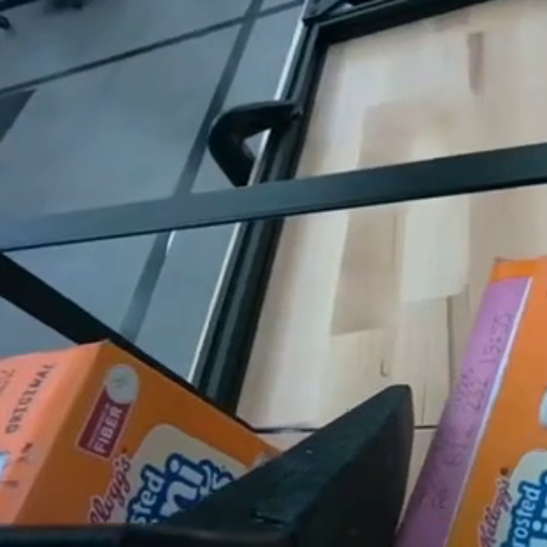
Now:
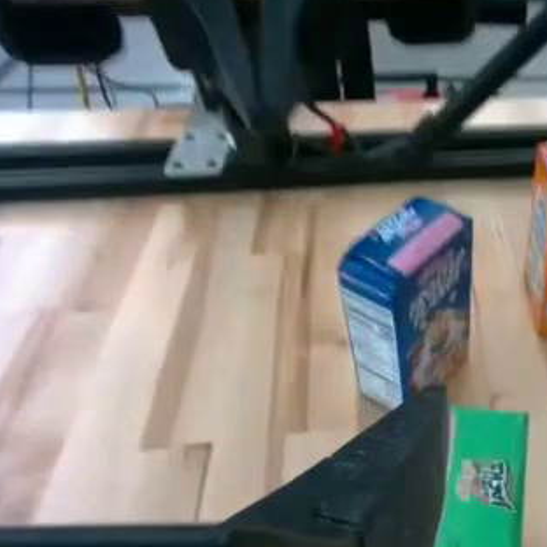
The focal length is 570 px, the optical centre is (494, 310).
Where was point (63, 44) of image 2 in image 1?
moved
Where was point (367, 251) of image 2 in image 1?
out of view
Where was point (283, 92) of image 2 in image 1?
moved
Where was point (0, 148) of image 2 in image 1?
out of view
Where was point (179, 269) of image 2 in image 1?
out of view
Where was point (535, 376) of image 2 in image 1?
out of view
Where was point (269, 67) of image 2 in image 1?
moved
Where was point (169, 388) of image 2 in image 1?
out of view
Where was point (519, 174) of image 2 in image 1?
out of view
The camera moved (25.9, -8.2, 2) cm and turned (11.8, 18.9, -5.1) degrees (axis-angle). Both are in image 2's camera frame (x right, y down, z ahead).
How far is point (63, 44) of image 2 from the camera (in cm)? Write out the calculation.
Same point in image 1: it moved, so can't triangulate
Estimated depth ≈ 22.2 cm
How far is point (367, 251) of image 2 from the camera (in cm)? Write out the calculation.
Same point in image 1: out of view, so can't triangulate
Estimated depth ≈ 29.8 cm
